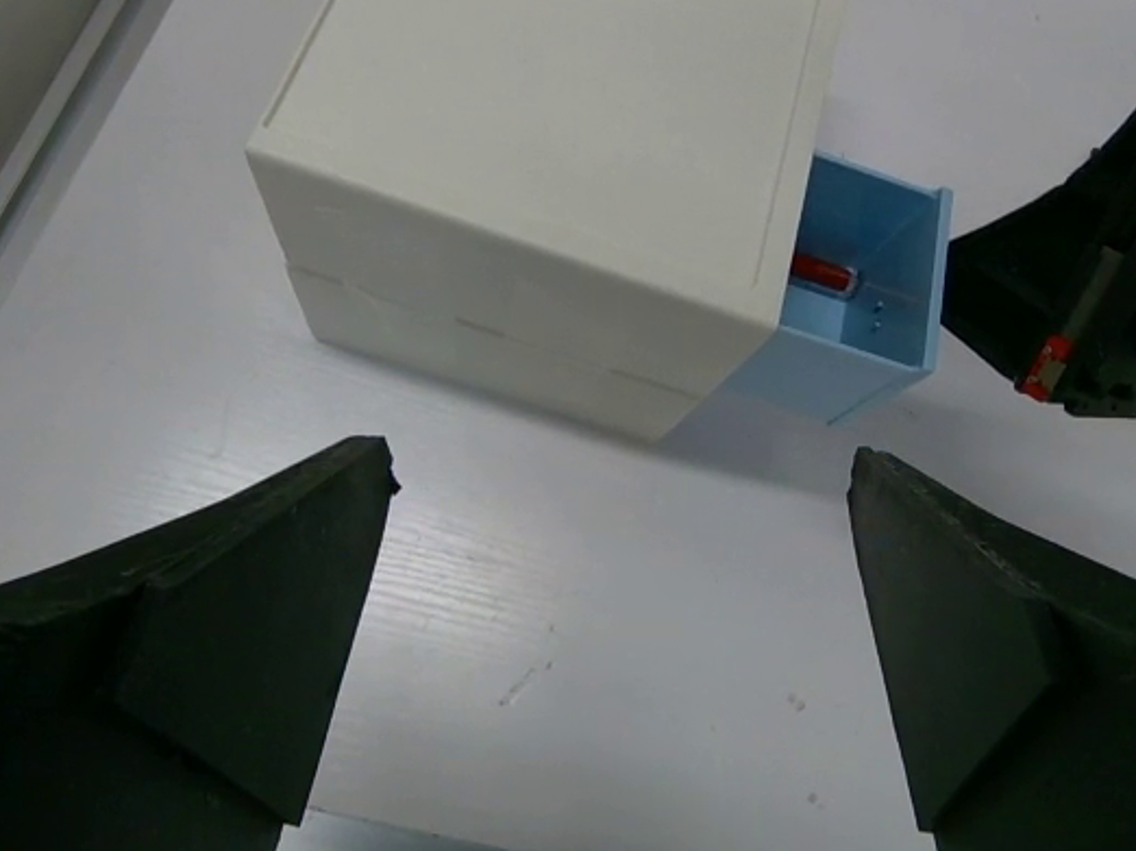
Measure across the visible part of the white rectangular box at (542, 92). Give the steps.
Actual span ≈ 16.5 cm
Opposite edges: (306, 43), (811, 148)
Span in pixels = √((811 − 306)² + (148 − 43)²) = 516 px
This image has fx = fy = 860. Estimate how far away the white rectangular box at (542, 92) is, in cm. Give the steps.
Distance from the camera = focal length × actual span ÷ span in pixels = 860 × 16.5 ÷ 516 = 27.5 cm
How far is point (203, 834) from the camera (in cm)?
9.0
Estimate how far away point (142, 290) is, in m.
0.38
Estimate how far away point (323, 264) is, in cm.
30.8
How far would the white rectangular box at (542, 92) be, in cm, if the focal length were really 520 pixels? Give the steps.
Distance from the camera = focal length × actual span ÷ span in pixels = 520 × 16.5 ÷ 516 = 16.6 cm
